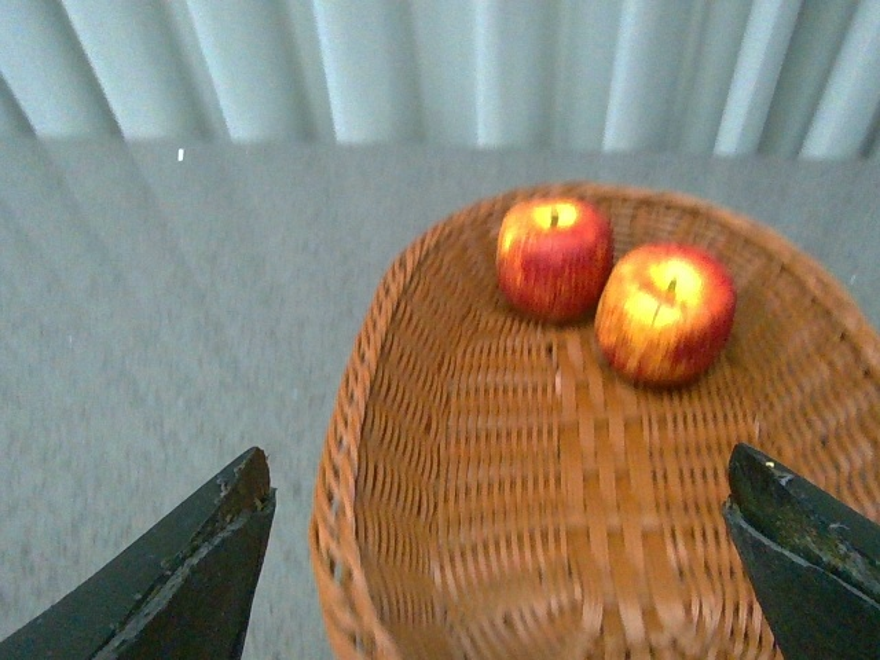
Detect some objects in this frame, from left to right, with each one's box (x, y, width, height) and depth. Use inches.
1. brown wicker basket: [309, 183, 571, 477]; 10.5 in
2. red apple: [496, 198, 117, 125]; 11.6 in
3. red apple: [594, 243, 142, 143]; 10.3 in

